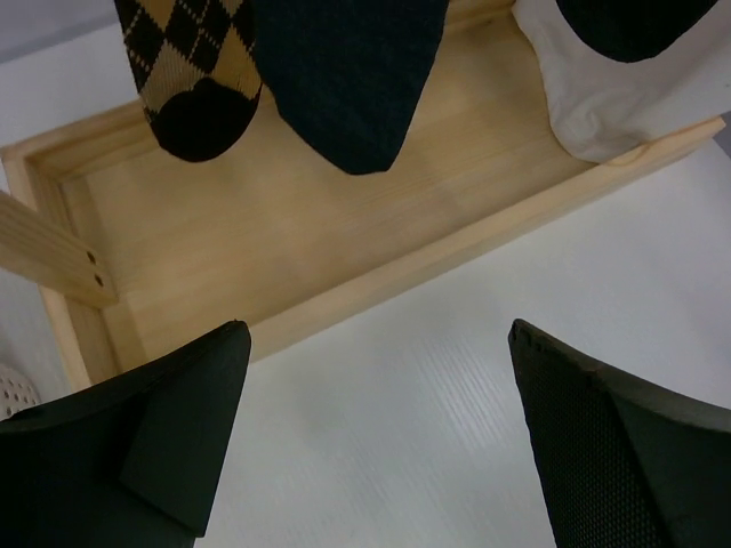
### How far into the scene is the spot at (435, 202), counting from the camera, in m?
0.41

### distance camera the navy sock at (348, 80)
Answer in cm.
18

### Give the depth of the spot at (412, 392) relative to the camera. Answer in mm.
359

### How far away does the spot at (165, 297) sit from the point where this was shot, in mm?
369

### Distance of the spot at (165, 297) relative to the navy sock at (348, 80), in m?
0.27

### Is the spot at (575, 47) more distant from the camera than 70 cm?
no

